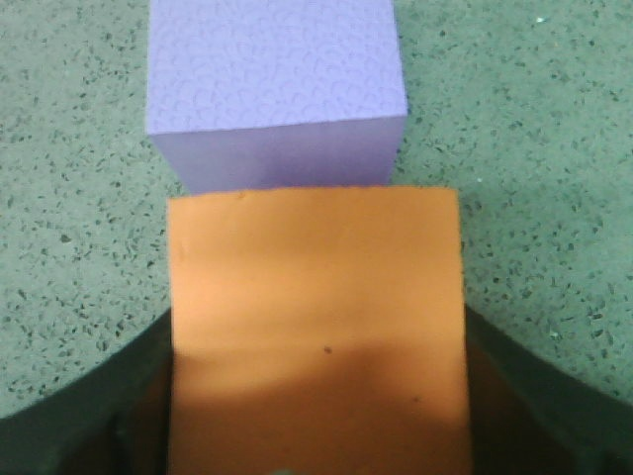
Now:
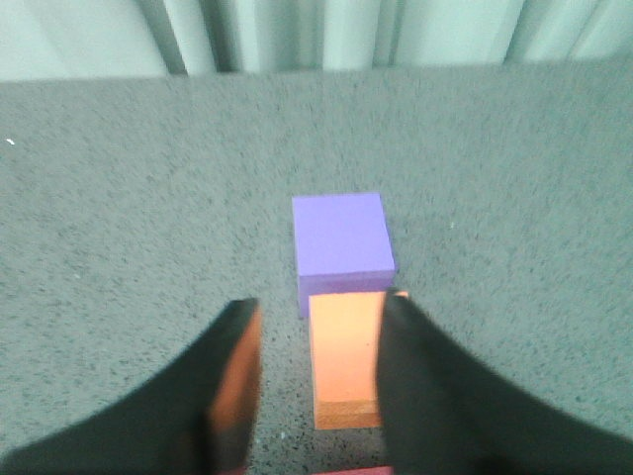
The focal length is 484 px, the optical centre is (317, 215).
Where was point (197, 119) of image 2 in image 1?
out of view
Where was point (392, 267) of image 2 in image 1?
[400, 111]
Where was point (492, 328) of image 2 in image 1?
[615, 237]
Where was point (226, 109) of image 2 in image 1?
out of view
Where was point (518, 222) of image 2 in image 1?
out of view
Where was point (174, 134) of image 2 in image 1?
out of view
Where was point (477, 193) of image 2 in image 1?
out of view
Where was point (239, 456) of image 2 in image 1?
on the gripper
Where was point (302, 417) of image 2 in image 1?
hidden
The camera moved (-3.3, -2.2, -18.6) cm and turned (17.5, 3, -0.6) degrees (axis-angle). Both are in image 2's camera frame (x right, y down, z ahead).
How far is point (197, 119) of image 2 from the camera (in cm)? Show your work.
Match in image 1: out of view, so can't triangulate
Depth by eye ≈ 46.3 cm
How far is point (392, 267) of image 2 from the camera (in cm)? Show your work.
Match in image 1: (400, 111)
Lens distortion: small
With the camera's turn undone = (400, 111) rotated by (-17.5, -3, 0.6) degrees = (373, 261)
Disparity in x = 373 − 392 = -19 px
Pixels from centre = 373 − 317 = 56 px
Depth = (focal length × move right − pixels from centre × move ahead) / disparity = (484 × (-3.3) − 56 × (-18.6)) / (-19) = (-1597.2 − (-1041.6)) / (-19) = -555.6 / (-19) = 29.2 cm
